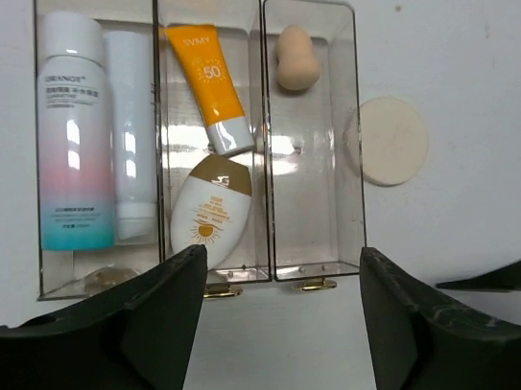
How far forward must the end effector still travel before its fingertips draw even with the white tube seen at (128, 48) (centimetres)?
19 centimetres.
Does the white tube seen at (128, 48) lie left or right of the jaws?
Left.
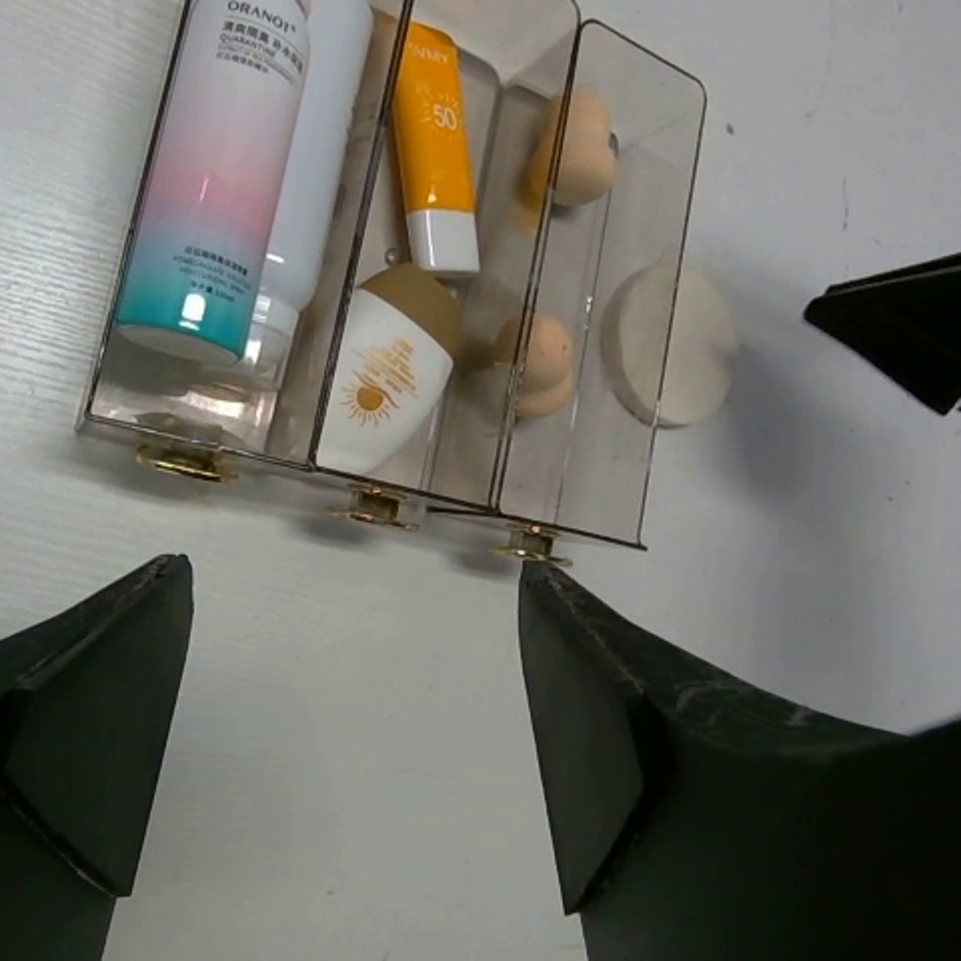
How far forward must the end effector still travel before its fingertips draw even with the tube seen at (431, 145) (centimetres)?
26 centimetres.
Does the tube seen at (431, 145) lie left or right of the jaws?
Right.
